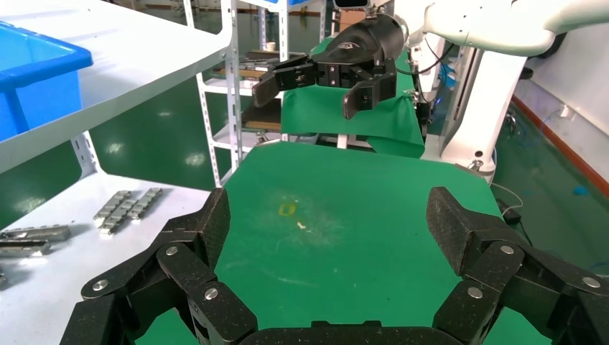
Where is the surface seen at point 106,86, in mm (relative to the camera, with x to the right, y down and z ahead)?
(-264, -119, 412)

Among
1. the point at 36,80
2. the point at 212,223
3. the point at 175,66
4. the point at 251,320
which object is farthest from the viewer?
the point at 175,66

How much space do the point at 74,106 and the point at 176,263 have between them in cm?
35.4

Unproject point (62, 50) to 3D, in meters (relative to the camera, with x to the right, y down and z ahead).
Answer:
(-0.266, -0.138, 0.339)

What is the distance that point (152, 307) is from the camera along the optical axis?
0.101m

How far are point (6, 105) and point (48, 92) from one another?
0.128 ft

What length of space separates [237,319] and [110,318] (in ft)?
0.111

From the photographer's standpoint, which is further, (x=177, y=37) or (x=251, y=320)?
(x=177, y=37)

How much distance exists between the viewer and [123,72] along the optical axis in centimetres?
45.1

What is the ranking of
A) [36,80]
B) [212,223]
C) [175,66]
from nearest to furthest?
1. [212,223]
2. [36,80]
3. [175,66]

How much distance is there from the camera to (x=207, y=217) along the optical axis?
12.8 cm

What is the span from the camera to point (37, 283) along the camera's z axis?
53.1cm

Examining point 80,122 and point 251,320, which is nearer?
point 251,320

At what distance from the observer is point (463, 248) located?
0.396 feet

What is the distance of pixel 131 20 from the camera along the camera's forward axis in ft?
2.138

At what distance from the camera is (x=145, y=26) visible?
2.049 ft

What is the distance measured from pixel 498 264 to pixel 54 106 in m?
0.420

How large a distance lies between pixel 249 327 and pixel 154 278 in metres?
0.043

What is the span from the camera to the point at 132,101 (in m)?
0.412

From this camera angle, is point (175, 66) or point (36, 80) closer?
point (36, 80)

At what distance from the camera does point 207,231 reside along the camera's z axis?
4.90 inches

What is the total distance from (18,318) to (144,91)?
40.4cm

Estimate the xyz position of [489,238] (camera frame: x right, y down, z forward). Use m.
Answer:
(0.066, 0.023, 0.112)
